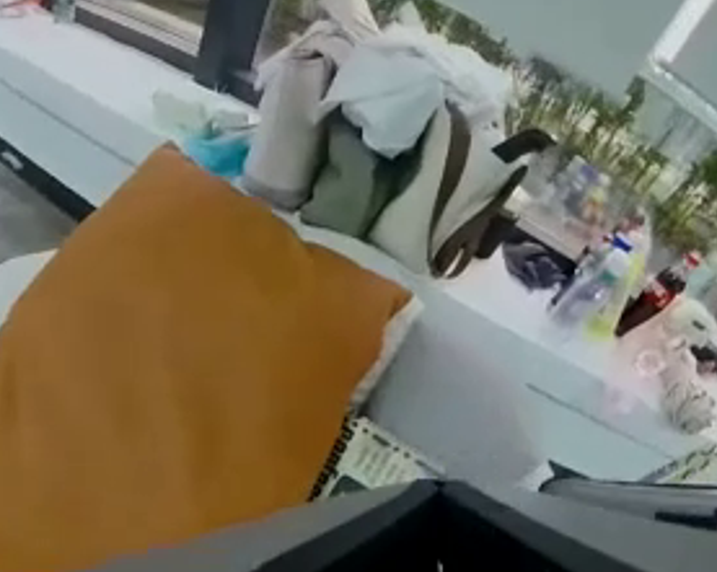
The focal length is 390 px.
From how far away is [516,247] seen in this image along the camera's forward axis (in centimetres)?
80.9

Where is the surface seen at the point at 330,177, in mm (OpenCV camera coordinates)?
(-46, -168, 604)

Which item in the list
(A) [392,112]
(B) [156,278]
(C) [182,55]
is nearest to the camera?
(B) [156,278]

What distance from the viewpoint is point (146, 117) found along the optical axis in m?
0.732

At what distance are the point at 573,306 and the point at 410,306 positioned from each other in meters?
0.325

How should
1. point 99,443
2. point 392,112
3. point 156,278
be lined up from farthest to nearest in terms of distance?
1. point 392,112
2. point 156,278
3. point 99,443

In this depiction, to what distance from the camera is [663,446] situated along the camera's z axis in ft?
2.093

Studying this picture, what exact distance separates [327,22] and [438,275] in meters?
0.479

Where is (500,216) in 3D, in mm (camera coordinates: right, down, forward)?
(267, -135, 703)

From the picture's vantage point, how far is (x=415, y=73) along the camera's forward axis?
50.1 centimetres

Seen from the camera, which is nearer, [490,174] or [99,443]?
[99,443]

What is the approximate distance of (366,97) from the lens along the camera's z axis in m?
0.494

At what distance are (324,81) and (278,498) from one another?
0.547 metres

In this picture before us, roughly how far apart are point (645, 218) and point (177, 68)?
1350mm

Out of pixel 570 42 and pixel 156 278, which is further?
pixel 570 42

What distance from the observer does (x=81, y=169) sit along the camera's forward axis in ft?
2.820

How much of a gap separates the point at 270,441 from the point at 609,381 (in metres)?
0.601

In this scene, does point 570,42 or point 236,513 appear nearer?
point 236,513

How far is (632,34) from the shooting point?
47.6 cm

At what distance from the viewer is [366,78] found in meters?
0.517

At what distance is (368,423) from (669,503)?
0.394 metres

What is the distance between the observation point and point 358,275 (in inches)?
19.35

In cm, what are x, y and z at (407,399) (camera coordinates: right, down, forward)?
(6.4, 15.5, 51.8)
